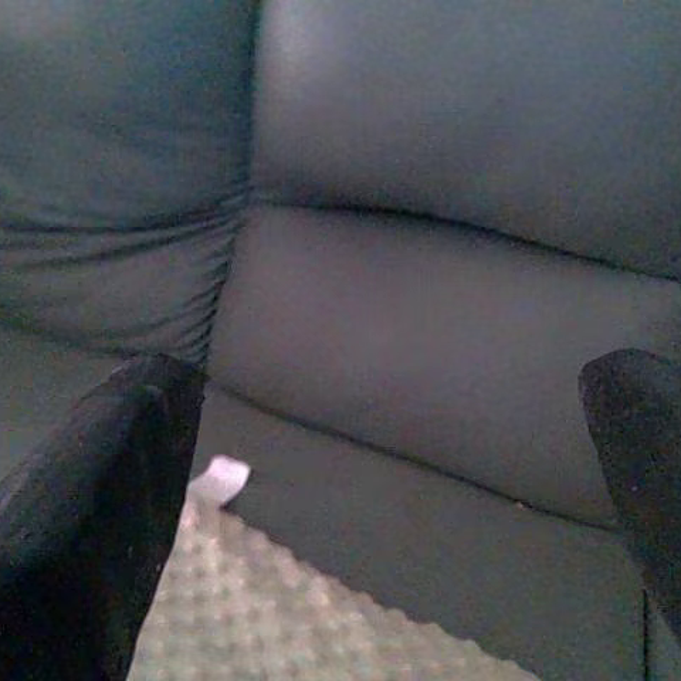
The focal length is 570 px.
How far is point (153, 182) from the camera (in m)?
0.723
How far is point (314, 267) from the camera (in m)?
0.681
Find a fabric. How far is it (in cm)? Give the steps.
Position in the image: (427, 341)
Edge pixels: (420, 460), (484, 233)
Apparent span = sqrt((484 - 420)^2 + (460 - 233)^2) = 236 px
True span: about 25.6 cm
Distance from the camera = focal length * true span / apparent span = 570 * 25.6 / 236 = 61.8 cm
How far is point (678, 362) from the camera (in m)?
0.559
